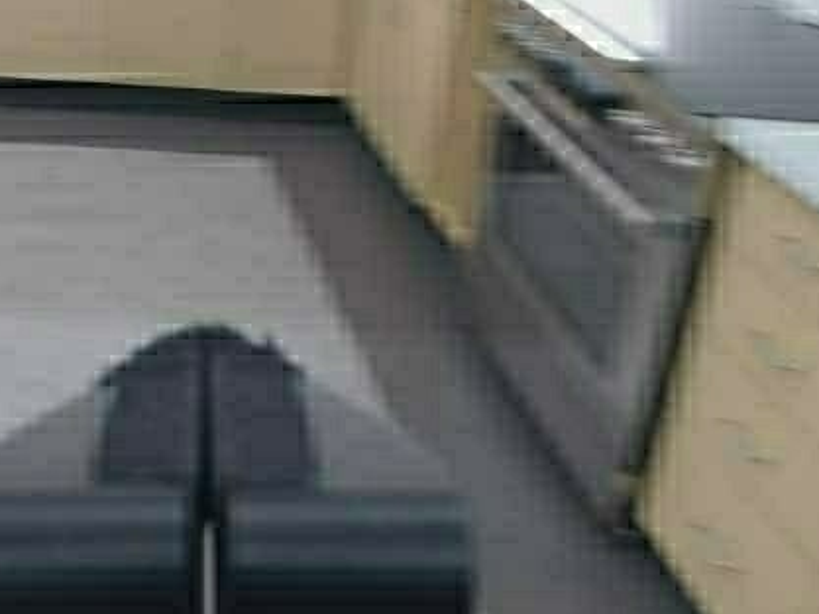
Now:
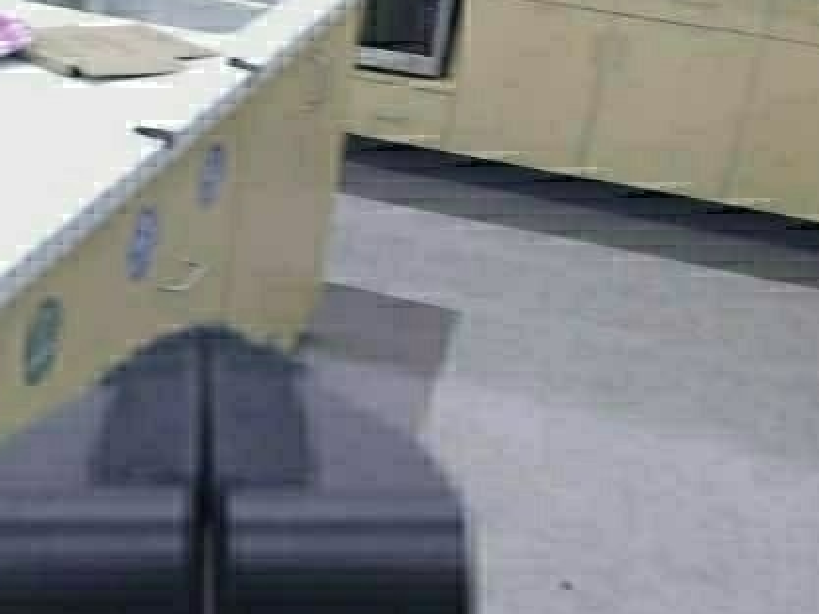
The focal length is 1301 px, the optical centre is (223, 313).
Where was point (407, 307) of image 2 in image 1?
out of view
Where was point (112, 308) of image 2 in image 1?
out of view
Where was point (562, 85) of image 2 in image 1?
out of view
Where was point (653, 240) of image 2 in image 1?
[57, 129]
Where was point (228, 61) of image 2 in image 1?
out of view
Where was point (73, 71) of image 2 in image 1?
out of view
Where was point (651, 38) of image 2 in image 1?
out of view
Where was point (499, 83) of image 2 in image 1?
out of view
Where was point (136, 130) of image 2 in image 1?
out of view
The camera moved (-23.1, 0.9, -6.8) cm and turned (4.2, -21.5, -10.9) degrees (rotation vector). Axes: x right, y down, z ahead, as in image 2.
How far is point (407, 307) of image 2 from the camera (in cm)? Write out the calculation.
Match in image 1: out of view, so can't triangulate
Depth ≈ 316.3 cm
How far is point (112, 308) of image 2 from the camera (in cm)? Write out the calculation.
Match in image 1: out of view, so can't triangulate
Depth ≈ 151.2 cm
